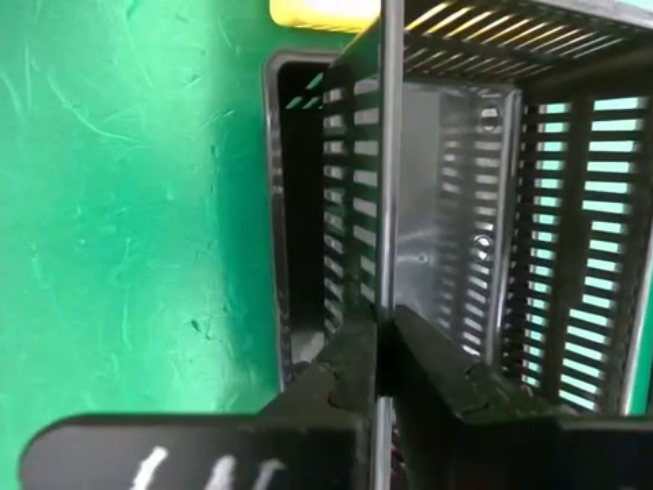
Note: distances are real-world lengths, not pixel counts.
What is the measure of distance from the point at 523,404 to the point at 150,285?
145mm

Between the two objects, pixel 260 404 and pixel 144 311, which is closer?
pixel 144 311

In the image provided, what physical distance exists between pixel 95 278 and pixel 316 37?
0.12 m

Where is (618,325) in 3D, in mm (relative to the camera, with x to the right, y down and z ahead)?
(102, 28, 151)

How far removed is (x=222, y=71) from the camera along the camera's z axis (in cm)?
16.5

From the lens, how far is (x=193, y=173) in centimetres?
16.8

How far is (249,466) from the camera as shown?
0.04 meters

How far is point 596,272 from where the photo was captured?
158mm

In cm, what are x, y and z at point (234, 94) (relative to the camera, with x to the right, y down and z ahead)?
(-3.5, -5.7, 16.8)

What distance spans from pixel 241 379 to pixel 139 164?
98 millimetres

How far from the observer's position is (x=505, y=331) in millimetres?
192

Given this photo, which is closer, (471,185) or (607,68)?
(607,68)

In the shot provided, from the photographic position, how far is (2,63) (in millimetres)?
140

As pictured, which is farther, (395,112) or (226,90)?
(226,90)

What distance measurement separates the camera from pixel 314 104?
168 mm

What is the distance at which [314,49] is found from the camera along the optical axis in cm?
16.0

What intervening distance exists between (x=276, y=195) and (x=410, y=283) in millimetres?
68

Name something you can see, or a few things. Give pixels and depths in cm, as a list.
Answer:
- black basket [512, 204]: 18.5 cm
